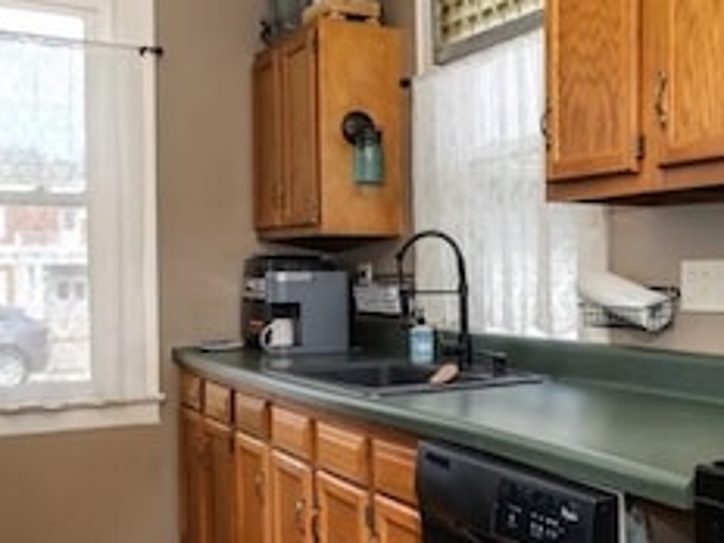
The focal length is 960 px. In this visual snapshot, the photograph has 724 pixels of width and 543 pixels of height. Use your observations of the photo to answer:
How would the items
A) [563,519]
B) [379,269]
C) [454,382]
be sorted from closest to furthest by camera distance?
[563,519] < [454,382] < [379,269]

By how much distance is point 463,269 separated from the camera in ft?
10.1

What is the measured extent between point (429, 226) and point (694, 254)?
55.4 inches

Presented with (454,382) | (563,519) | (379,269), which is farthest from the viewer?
(379,269)

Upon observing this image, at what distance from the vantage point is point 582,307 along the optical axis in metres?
2.55

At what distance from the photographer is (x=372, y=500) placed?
2.23m

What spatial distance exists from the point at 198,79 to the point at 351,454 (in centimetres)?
226

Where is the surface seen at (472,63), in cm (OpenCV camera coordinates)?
(37, -67, 314)

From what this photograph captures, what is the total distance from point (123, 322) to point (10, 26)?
1.14 meters

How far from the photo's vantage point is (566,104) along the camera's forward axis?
6.88 ft

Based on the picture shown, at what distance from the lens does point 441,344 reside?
3.15m

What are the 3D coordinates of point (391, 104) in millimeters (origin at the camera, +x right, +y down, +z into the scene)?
(129, -612, 3639)

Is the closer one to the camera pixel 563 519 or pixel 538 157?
pixel 563 519

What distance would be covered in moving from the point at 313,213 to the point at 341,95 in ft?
1.43

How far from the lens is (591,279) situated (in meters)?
2.34

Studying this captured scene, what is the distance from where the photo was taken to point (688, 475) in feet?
4.30

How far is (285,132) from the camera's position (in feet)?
12.7

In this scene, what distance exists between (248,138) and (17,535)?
5.73 ft

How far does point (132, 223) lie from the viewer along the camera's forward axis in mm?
4016

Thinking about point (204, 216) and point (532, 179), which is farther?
point (204, 216)

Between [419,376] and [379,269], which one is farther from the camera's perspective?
[379,269]

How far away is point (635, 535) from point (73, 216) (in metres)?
2.97

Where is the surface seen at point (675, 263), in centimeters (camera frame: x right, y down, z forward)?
(75, -2, 222)
